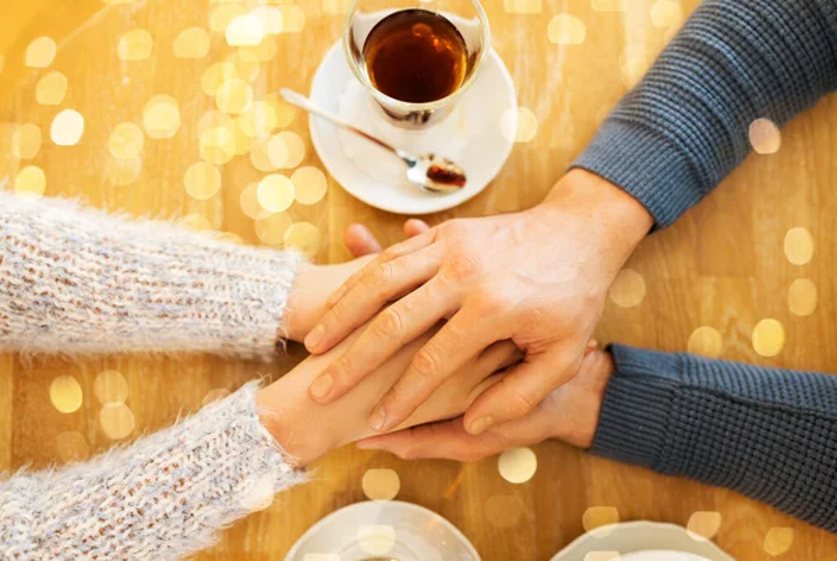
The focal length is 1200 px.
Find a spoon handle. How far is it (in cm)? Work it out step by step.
Pixel: (332, 117)
Endpoints: (279, 90), (403, 155)
Size in the image = √((403 − 279)² + (155 − 90)²) = 140 px
True size ≈ 9.4 cm
Distance from the camera = focal length × true size / size in the image = 1200 × 9.4 / 140 = 80.6 cm
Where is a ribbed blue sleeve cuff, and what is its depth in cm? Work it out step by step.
Pixel: (643, 169)
Endpoints: (596, 136), (695, 204)
Size in the image = √((695 − 596)² + (204 − 136)²) = 120 px
True size ≈ 7.8 cm
Distance from the camera = focal length × true size / size in the image = 1200 × 7.8 / 120 = 78.0 cm
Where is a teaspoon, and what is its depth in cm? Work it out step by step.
Pixel: (416, 166)
Endpoints: (279, 91), (462, 187)
Size in the image = √((462 − 279)² + (187 − 91)²) = 207 px
True size ≈ 13.7 cm
Distance from the camera = focal length × true size / size in the image = 1200 × 13.7 / 207 = 79.4 cm
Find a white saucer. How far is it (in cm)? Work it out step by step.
Pixel: (442, 138)
Endpoints: (311, 138), (512, 138)
Size in the image = 512 − 311 = 201 px
True size ≈ 13.5 cm
Distance from the camera = focal length × true size / size in the image = 1200 × 13.5 / 201 = 80.6 cm
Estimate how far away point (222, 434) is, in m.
0.753
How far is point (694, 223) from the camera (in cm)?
83.0
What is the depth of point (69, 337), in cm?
78.5
